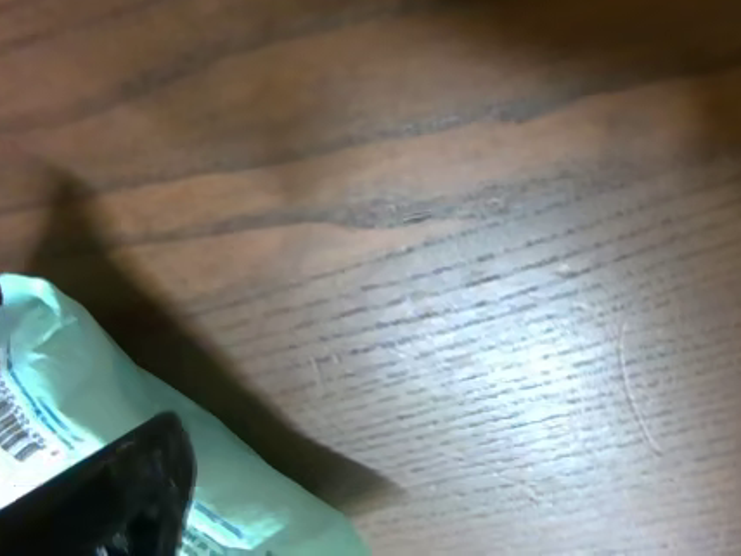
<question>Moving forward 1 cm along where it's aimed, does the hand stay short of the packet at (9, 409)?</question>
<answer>Yes</answer>
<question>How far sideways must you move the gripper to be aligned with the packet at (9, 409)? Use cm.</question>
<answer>9.6 cm left</answer>
